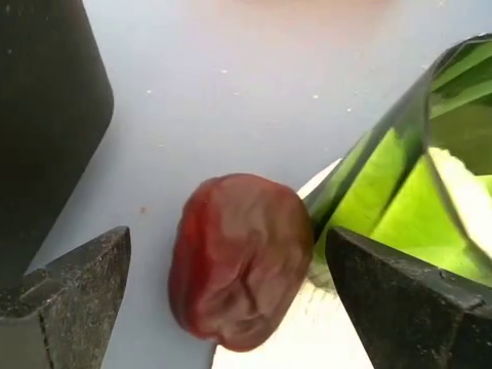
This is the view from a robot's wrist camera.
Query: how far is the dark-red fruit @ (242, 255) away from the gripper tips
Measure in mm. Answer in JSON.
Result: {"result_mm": 17}
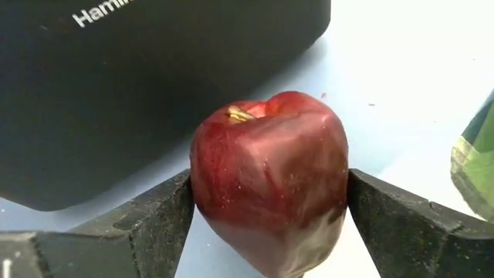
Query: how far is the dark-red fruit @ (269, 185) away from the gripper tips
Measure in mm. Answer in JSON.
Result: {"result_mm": 34}
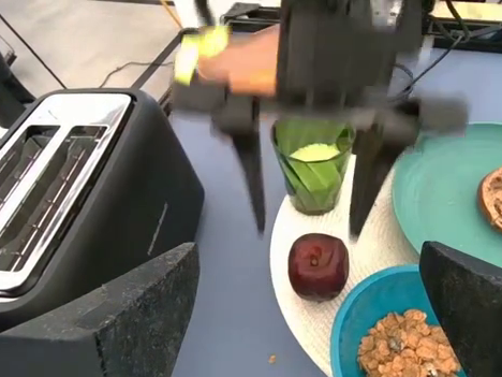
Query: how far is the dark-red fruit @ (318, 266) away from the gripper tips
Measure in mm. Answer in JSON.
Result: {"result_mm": 218}
